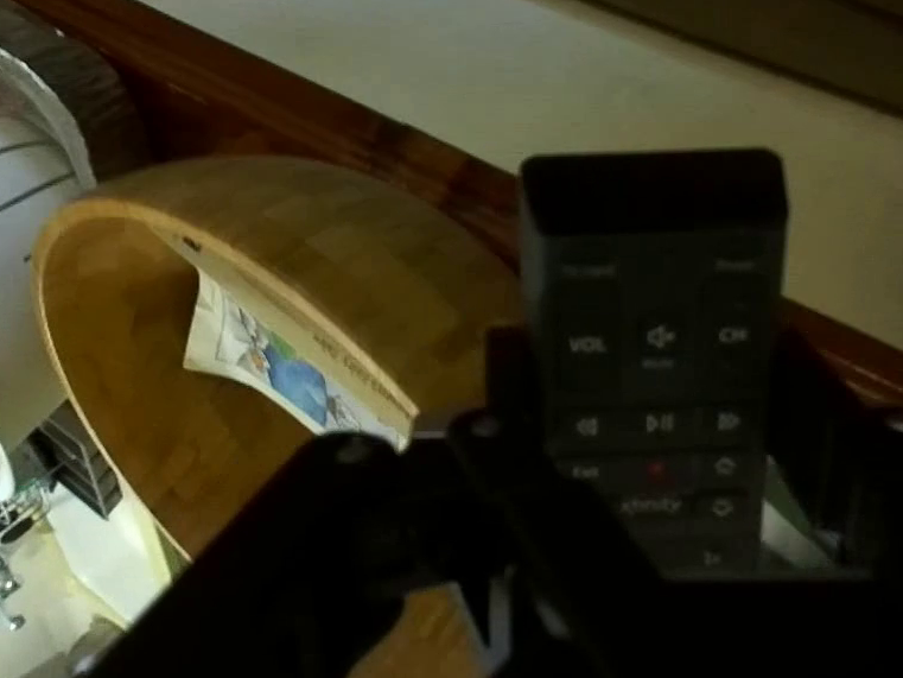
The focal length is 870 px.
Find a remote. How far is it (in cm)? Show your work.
Pixel: (659, 312)
Endpoints: (538, 362), (770, 359)
Apparent span = √((770 - 538)² + (362 - 359)²) = 232 px
True span ≈ 4.1 cm
Depth = focal length × true span / apparent span = 870 × 4.1 / 232 = 15.4 cm
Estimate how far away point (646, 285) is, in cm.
14.8
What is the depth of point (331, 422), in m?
0.413
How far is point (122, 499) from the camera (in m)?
1.421
